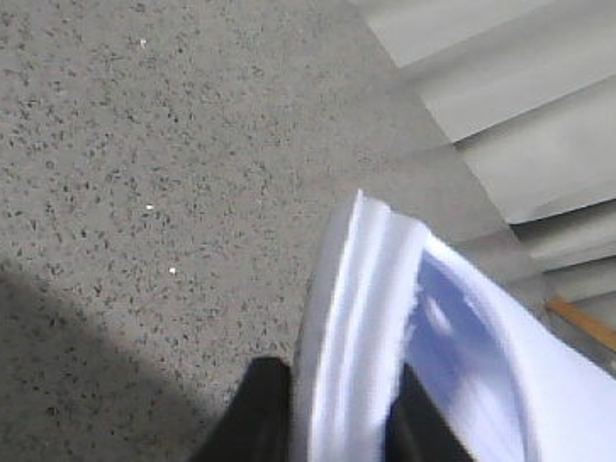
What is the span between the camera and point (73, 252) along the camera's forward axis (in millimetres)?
299

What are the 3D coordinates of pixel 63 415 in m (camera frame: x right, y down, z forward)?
(-0.078, 0.059, 0.277)

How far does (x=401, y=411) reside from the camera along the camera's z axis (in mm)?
98

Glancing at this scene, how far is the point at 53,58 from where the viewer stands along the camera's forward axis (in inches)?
12.46

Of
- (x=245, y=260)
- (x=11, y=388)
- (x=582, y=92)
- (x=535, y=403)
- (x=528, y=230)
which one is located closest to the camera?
(x=535, y=403)

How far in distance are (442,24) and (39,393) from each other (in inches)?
19.93

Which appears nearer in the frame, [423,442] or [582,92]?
[423,442]

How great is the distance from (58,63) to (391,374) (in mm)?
258

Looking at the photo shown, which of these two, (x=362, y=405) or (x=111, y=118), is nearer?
(x=362, y=405)

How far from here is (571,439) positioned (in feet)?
0.48

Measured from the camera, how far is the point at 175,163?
14.65 inches

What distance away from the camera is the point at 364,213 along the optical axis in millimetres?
109

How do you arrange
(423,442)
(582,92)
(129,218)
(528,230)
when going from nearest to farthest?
(423,442) < (129,218) < (582,92) < (528,230)

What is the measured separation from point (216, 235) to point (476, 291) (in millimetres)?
244

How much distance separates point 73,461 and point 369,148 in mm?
374

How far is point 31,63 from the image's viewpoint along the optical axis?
30.5 centimetres

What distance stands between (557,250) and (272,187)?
0.66 metres

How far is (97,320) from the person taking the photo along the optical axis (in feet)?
0.99

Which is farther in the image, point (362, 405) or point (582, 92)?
point (582, 92)

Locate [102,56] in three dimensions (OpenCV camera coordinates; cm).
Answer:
(-8.4, -7.2, 34.4)

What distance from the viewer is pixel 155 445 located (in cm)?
31.2

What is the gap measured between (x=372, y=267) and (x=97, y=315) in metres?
0.22

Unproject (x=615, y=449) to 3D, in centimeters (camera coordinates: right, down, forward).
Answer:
(5.8, 4.1, 15.9)
